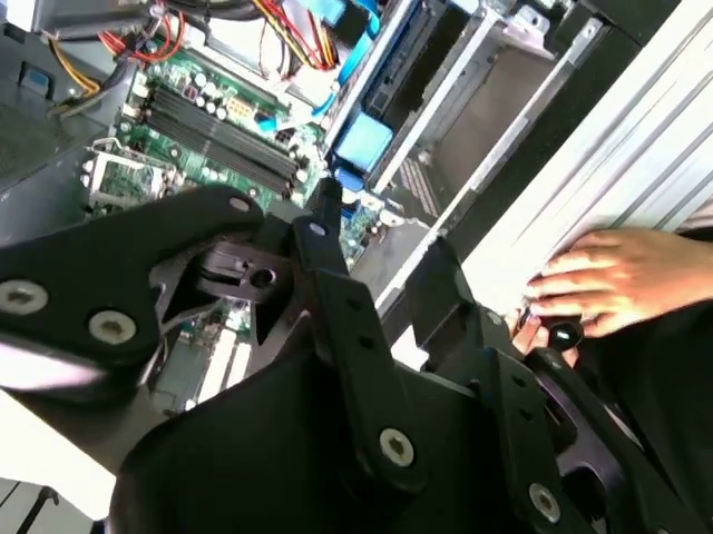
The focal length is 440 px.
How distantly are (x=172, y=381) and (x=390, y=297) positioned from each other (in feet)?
0.753

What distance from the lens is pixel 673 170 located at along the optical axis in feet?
1.356

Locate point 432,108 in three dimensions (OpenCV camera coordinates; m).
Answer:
(0.041, -0.083, 0.233)

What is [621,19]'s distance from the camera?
0.639 feet

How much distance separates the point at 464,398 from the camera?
9.1 centimetres

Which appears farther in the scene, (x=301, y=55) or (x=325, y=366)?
(x=301, y=55)

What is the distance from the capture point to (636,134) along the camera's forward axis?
0.395 metres

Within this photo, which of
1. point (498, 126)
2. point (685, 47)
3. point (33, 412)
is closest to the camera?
point (33, 412)

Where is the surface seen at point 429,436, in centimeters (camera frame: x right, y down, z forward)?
(1.3, 3.1, 7.8)

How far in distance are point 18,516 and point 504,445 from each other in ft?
5.338

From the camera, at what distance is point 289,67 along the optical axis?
34.3 cm

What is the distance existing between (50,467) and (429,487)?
5.7cm

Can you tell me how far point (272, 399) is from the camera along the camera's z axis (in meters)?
0.071

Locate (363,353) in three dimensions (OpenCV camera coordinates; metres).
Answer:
(0.002, 0.016, 0.080)

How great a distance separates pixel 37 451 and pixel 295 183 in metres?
0.347

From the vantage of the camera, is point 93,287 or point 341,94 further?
point 341,94

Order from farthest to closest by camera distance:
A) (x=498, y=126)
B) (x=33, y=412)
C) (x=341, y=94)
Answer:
1. (x=498, y=126)
2. (x=341, y=94)
3. (x=33, y=412)

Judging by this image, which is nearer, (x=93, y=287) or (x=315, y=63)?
(x=93, y=287)

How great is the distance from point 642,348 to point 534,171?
431 mm

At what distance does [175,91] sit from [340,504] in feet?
1.219

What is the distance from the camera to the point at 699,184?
0.420 m

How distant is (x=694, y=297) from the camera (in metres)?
0.425

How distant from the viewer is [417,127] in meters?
0.239
